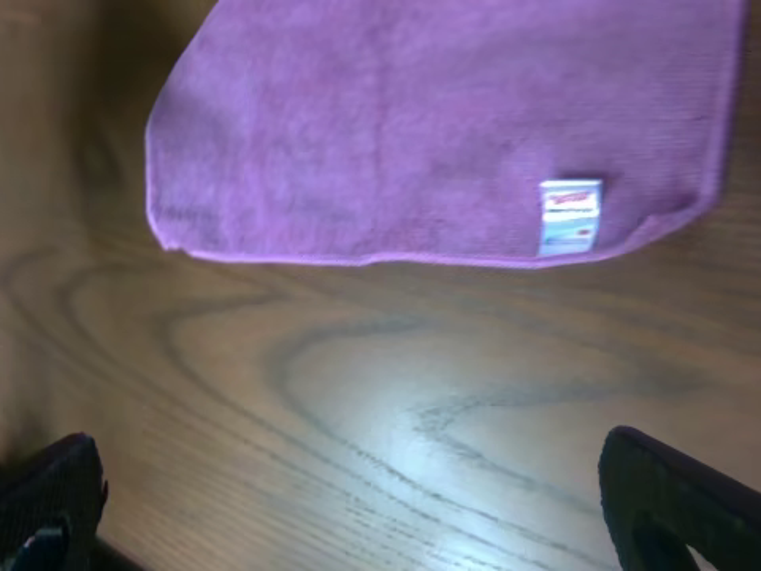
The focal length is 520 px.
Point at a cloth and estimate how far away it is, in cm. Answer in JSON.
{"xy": [368, 124], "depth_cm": 26.3}
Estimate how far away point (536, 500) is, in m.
0.219
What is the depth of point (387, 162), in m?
0.257
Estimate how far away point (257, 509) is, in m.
0.295
